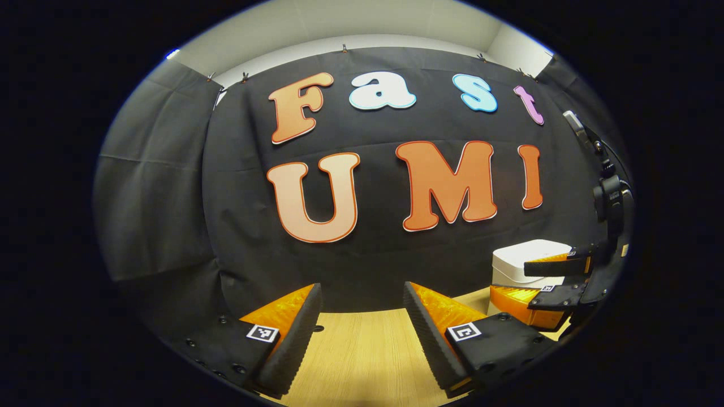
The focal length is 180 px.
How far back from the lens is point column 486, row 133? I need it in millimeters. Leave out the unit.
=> 497
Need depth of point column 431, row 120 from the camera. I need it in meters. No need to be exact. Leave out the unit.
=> 0.51
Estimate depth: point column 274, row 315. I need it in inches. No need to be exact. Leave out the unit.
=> 3
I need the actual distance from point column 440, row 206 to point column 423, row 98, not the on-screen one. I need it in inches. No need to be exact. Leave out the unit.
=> 17
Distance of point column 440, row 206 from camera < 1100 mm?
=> Yes
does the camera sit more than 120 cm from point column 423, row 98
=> No
